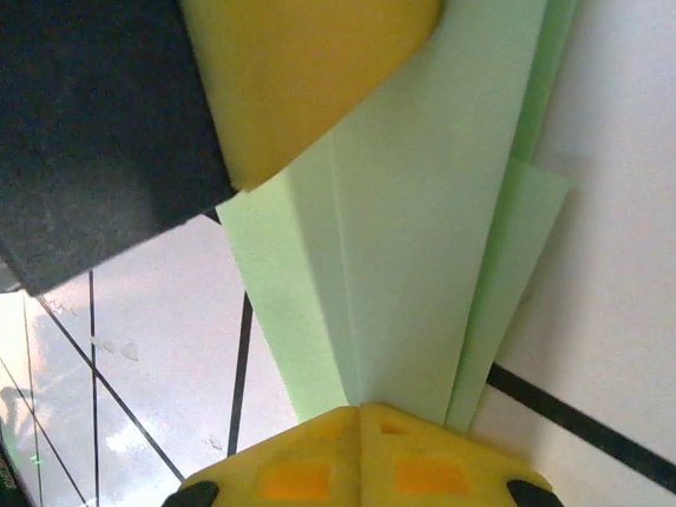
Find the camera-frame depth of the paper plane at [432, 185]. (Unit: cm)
Close to 7.2 cm.
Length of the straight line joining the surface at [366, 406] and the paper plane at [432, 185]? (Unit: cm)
I'd say 4.3 cm.
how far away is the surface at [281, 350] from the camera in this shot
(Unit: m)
I'd say 0.108 m.
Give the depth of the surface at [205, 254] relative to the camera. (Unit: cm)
Maybe 12.7 cm.
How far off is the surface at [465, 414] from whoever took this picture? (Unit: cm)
Estimated at 7.8 cm.
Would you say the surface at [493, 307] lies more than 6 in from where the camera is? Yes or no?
no
